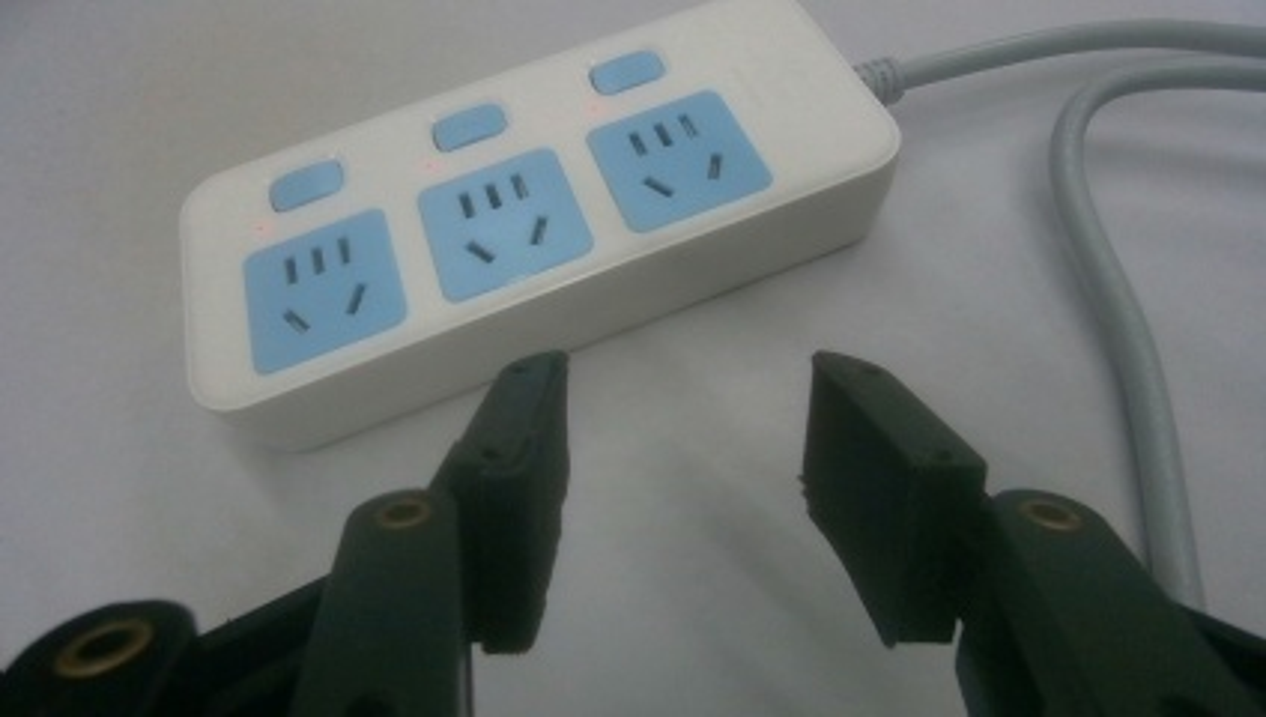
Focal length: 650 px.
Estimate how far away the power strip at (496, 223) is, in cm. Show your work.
Physical span ~ 16.3 cm
Endpoints: (189, 339), (863, 86)
Span in pixels = sqrt((863 - 189)**2 + (339 - 86)**2) = 720 px
Distance from the camera = focal length * physical span / span in pixels = 650 * 16.3 / 720 = 14.7 cm
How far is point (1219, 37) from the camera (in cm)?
17.3
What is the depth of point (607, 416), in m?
0.154
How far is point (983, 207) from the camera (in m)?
0.170
